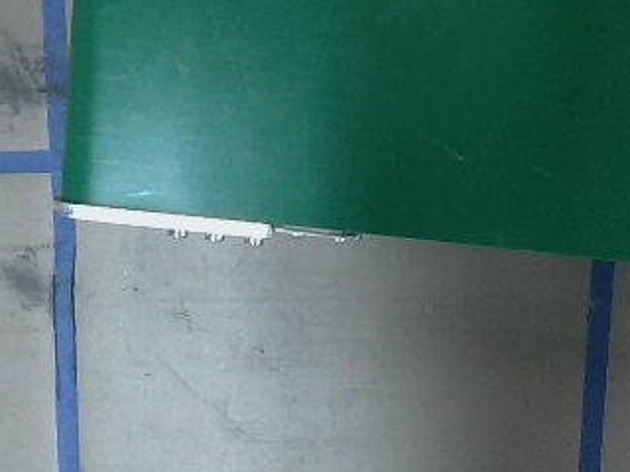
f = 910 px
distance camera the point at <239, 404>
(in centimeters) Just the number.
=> 42
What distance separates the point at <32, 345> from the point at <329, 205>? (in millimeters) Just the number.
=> 172
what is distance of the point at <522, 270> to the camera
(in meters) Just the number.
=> 0.41
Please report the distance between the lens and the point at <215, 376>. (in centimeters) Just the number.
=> 42
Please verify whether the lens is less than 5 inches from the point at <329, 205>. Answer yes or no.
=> No
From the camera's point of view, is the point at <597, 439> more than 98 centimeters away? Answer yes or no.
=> No
